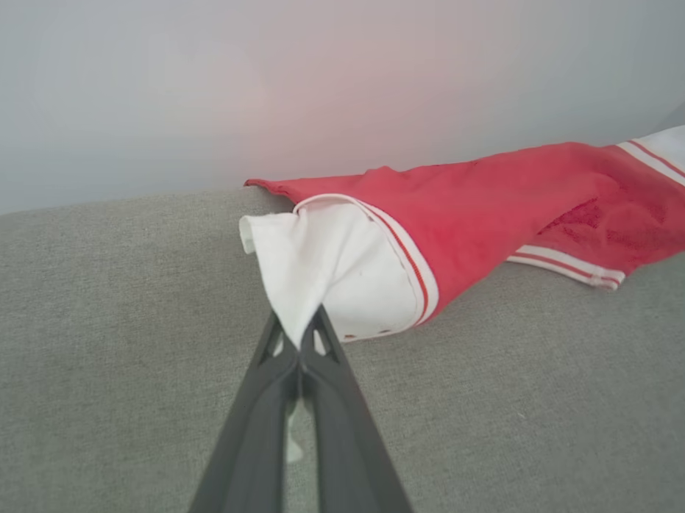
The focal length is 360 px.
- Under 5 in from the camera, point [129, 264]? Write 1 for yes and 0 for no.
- 0
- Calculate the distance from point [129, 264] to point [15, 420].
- 4.5 in.
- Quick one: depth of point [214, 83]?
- 12.6 in.
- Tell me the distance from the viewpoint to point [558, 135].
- 18.9 in.
